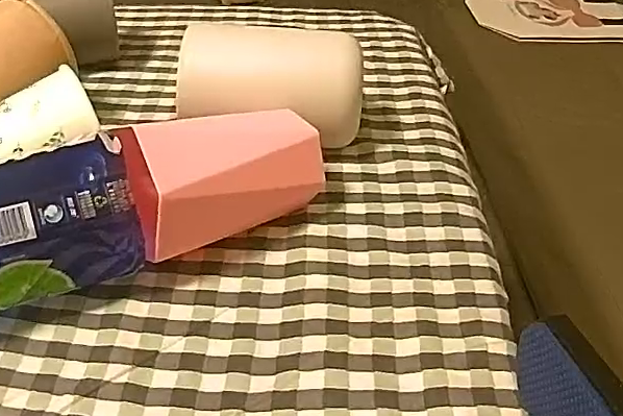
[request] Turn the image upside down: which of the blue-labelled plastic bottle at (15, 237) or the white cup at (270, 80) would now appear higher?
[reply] The blue-labelled plastic bottle
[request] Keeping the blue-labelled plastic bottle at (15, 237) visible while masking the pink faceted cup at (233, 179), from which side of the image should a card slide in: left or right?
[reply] Right
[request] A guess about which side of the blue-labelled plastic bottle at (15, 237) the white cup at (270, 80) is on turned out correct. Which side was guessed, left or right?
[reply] Right
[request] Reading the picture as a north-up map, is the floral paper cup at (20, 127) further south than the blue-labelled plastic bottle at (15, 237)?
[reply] No
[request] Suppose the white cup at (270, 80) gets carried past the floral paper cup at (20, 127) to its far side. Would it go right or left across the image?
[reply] Left
